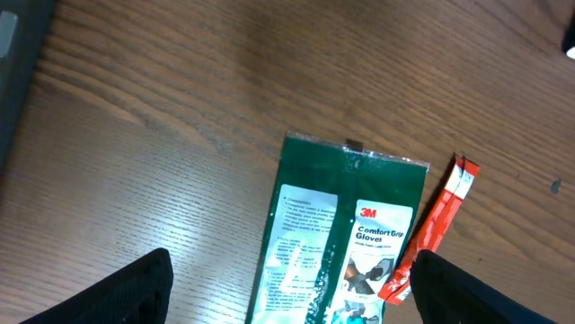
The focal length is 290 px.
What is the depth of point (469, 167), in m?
0.276
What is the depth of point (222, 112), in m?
0.239
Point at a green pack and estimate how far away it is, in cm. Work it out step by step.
Position in the image: (346, 198)
Edges: (265, 226), (398, 256)
Size in pixels = sqrt((398 - 265)^2 + (256 - 226)^2) = 136 px
Real size: about 12.9 cm
Distance = focal length * real size / size in pixels = 290 * 12.9 / 136 = 27.5 cm
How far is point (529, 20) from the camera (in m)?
0.266
